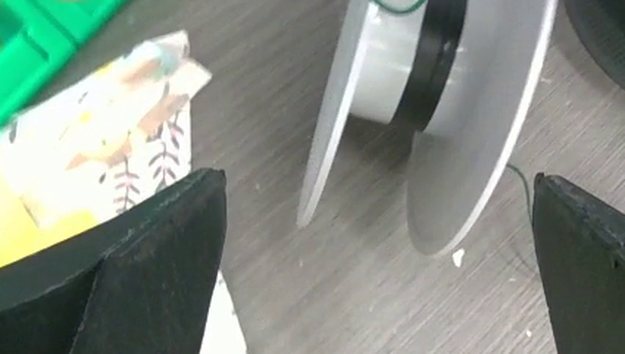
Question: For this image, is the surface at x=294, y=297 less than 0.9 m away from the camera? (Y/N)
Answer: Y

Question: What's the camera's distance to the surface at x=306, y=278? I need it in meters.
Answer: 0.384

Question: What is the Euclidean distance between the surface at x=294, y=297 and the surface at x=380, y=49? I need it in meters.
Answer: 0.167

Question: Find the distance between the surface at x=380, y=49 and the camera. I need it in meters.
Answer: 0.278

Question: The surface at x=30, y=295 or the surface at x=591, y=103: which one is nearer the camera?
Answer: surface at x=30, y=295

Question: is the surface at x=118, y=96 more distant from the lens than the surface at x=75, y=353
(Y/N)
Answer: Y

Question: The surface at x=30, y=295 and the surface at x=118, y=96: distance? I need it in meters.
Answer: 0.295

